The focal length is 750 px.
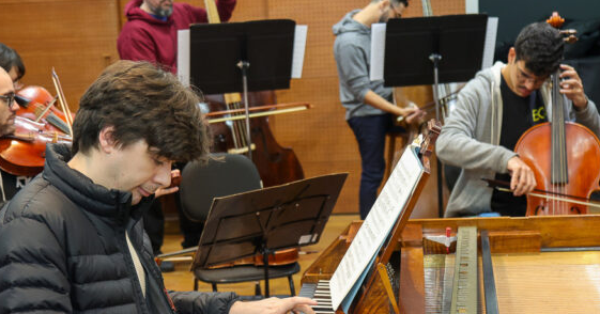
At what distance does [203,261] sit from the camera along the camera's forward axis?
2746 mm

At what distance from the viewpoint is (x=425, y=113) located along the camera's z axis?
4.79 meters

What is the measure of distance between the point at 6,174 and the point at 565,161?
2.13 metres

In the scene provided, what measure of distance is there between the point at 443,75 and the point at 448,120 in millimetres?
1232

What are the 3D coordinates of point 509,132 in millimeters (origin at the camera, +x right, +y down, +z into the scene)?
(932, -107, 3319)

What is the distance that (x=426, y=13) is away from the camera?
17.1ft

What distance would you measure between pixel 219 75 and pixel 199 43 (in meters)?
0.25

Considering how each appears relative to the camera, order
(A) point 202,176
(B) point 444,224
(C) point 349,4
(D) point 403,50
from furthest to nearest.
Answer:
(C) point 349,4, (D) point 403,50, (A) point 202,176, (B) point 444,224

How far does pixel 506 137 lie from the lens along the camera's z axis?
3.32m

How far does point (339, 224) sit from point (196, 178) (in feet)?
8.11

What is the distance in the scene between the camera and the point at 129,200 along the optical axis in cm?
162

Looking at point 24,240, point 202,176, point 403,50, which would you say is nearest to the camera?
point 24,240

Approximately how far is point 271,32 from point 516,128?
5.10ft

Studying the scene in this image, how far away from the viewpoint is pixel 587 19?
20.1 ft

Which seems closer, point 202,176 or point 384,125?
point 202,176

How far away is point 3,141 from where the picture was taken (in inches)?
110

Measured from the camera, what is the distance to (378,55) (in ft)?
14.1

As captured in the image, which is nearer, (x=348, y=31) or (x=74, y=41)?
(x=348, y=31)

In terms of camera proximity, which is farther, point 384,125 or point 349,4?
point 349,4

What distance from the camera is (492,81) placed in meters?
3.30

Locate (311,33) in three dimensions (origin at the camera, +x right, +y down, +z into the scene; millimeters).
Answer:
(96, -997, 6078)

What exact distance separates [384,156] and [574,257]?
3404mm

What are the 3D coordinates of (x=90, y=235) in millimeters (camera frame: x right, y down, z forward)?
(-443, 166, 1587)
